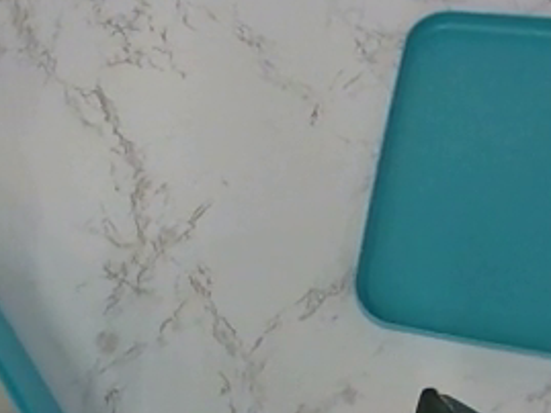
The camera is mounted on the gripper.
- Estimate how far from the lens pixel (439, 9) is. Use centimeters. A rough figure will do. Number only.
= 49
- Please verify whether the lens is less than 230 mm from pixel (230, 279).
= Nope
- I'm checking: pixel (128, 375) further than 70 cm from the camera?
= Nope
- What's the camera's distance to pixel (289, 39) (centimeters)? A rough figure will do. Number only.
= 49
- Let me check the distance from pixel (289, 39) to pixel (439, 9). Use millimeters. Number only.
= 87
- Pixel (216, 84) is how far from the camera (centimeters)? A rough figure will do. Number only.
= 49
